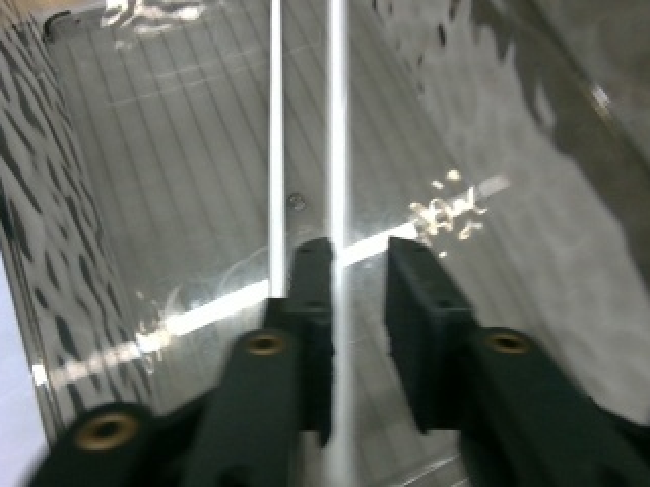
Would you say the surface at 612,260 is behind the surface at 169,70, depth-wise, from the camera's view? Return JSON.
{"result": false}
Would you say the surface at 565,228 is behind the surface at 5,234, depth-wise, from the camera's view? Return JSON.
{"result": true}
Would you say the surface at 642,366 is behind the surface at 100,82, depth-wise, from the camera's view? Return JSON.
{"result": false}
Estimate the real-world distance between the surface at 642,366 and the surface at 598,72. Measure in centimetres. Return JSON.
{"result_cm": 11.3}
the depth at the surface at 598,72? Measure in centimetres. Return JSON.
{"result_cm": 17.5}
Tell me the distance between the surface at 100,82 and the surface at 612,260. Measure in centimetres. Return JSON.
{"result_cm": 21.0}
